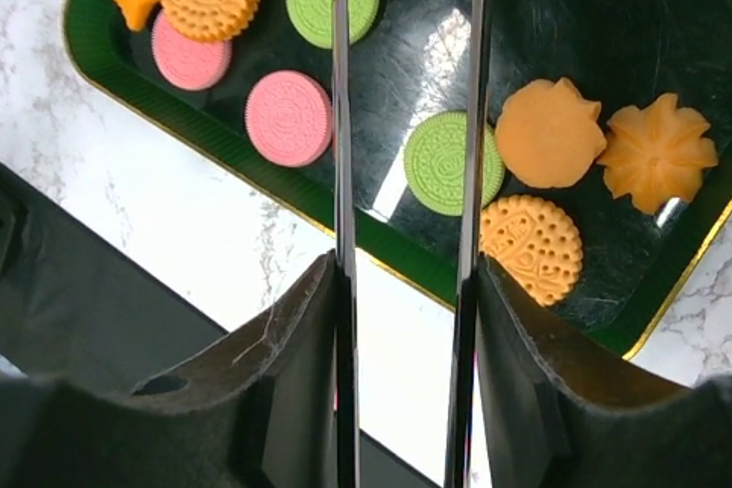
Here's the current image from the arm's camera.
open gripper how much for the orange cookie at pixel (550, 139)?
It's about 41 millimeters across.
